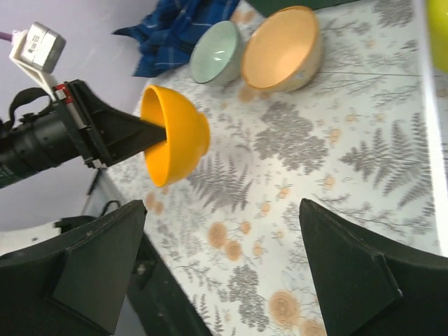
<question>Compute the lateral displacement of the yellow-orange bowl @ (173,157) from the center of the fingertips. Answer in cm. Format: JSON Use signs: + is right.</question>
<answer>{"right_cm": -4.8}</answer>
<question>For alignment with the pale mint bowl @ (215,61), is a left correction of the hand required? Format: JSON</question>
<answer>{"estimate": true}</answer>
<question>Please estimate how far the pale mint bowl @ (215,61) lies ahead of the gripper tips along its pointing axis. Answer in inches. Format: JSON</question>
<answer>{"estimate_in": 15.2}</answer>
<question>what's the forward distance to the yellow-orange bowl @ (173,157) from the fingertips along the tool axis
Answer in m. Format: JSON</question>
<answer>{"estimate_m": 0.097}</answer>
